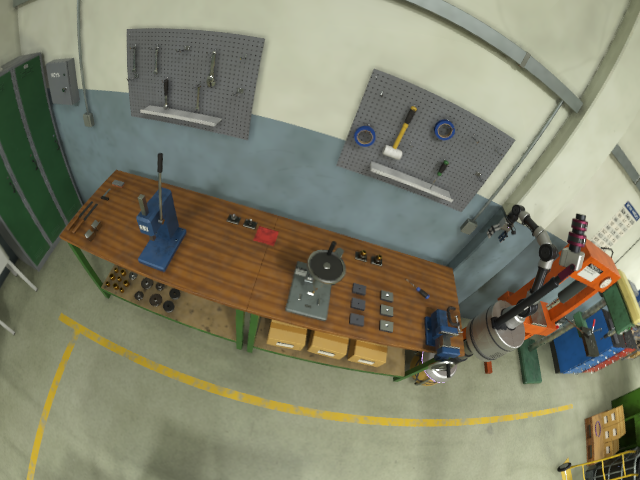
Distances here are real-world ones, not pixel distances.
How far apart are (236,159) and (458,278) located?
191.0 centimetres

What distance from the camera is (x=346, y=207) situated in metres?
1.831

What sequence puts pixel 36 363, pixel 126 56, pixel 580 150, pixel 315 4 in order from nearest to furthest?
1. pixel 315 4
2. pixel 580 150
3. pixel 126 56
4. pixel 36 363

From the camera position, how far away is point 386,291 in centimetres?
159.8

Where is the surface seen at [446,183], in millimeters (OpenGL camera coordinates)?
(775, 346, -1530)

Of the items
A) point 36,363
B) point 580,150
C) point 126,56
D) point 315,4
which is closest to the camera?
point 315,4

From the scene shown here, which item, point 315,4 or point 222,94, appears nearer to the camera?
point 315,4

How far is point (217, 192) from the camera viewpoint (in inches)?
74.36

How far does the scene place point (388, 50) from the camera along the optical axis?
3.449 feet

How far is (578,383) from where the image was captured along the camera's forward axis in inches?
96.99

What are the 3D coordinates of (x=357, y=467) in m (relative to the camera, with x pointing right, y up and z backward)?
(0.285, -1.728, -1.561)

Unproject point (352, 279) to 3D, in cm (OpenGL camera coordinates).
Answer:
(19.4, -23.6, -161.4)

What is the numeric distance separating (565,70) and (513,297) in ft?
5.364

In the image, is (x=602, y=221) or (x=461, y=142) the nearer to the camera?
(x=461, y=142)

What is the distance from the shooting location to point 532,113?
1.081 metres

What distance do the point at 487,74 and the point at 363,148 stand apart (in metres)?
0.809

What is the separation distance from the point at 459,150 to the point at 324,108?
31.01 inches

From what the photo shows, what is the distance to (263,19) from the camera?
0.997 metres

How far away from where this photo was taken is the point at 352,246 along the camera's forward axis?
1.782 metres

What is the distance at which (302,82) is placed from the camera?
1.240m

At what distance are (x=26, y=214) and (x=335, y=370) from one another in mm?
3061

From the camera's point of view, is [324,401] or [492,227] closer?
[492,227]

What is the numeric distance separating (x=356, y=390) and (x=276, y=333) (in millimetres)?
857
